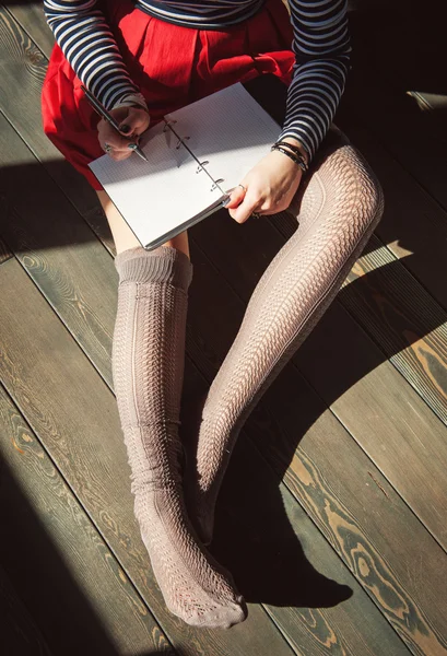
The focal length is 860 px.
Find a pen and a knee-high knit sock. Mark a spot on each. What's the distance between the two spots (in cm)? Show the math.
Pen: pixel (110, 119), depth ≈ 104.0 cm
Knee-high knit sock: pixel (286, 306), depth ≈ 109.5 cm
Offset across the image ≈ 31.4 cm
Depth offset = 109.5 - 104.0 = 5.5 cm
Straight-line distance = √(offset across the image² + depth offset²) = √(31.4² + 5.5²) = 31.9 cm
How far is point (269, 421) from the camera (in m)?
1.254
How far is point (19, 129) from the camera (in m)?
1.367
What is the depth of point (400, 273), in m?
1.318
